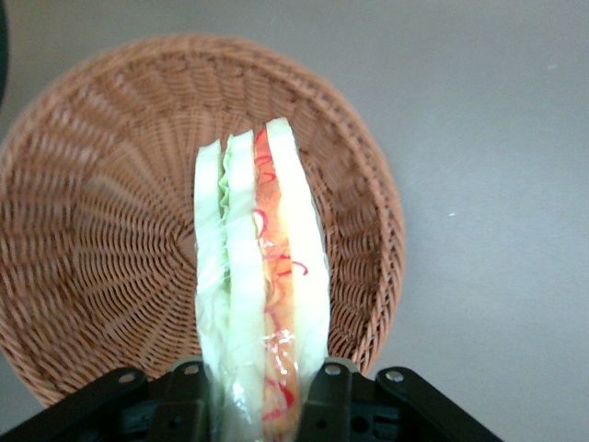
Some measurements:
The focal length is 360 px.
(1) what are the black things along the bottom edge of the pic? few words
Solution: the gripper's fingers
(2) distance from the sandwich near (262,285) to the basket near (100,230)?
Solution: 0.213 m
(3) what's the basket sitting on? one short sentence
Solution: The basket is on a plain grey surface.
(4) What distance is the sandwich near (262,285) from the camera at?
Solution: 0.122 m
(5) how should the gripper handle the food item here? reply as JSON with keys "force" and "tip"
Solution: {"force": "light", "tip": "close slowly on the sides so the soft bread and filling don't get crushed"}
